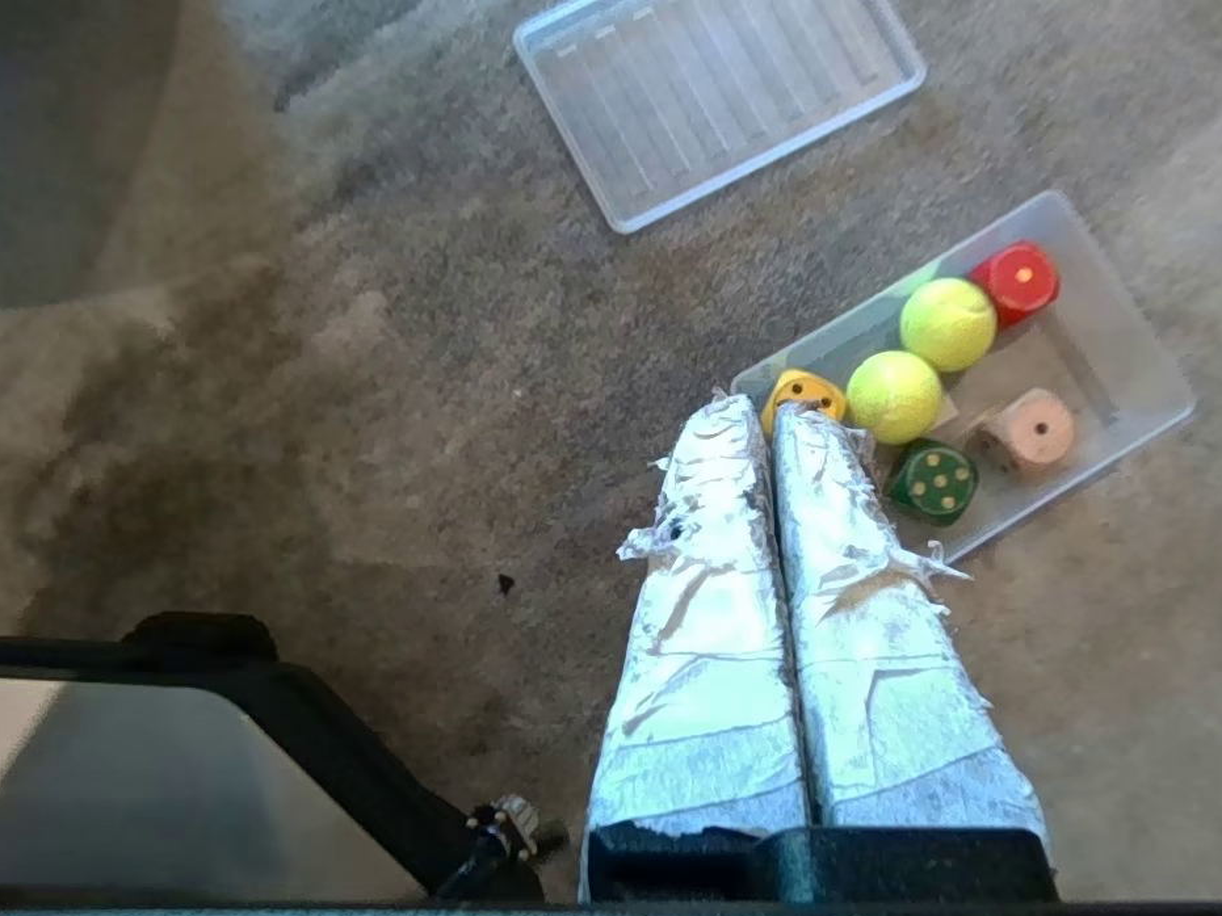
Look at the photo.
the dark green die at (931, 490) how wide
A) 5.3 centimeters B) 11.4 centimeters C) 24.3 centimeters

A

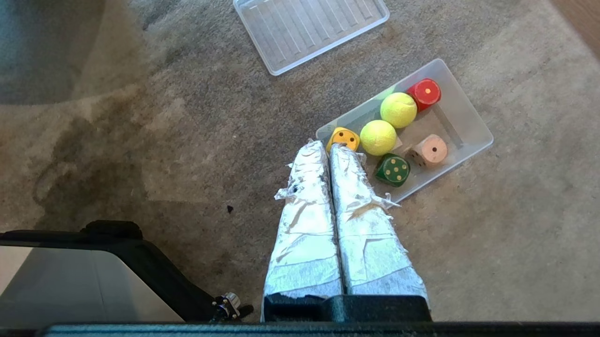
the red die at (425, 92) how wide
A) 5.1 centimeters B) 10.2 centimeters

A

